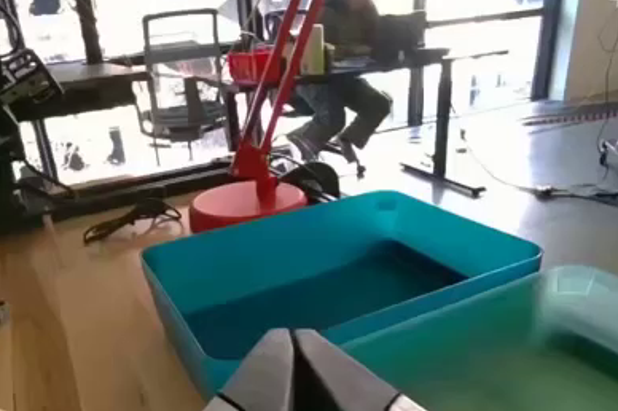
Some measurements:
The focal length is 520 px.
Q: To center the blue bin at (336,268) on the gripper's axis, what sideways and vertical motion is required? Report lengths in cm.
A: In gripper coordinates, pointing the fingers straight at the blue bin at (336,268) calls for a shift of 7.4 cm right and 13.0 cm down.
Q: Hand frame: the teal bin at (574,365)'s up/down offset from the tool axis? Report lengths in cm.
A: Measured in the wrist cam image, the teal bin at (574,365)'s vertical distance from the end effector's aim line is 13.0 cm down.
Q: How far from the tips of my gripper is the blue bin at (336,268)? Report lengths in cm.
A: The distance from the fingertips to the blue bin at (336,268) is 40.3 cm.
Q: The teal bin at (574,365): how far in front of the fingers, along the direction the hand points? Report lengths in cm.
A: The along-axis distance from the fingertips to the teal bin at (574,365) works out to 19.9 cm.
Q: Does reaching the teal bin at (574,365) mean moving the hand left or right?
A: To grasp the teal bin at (574,365), the jaws have to slide right.
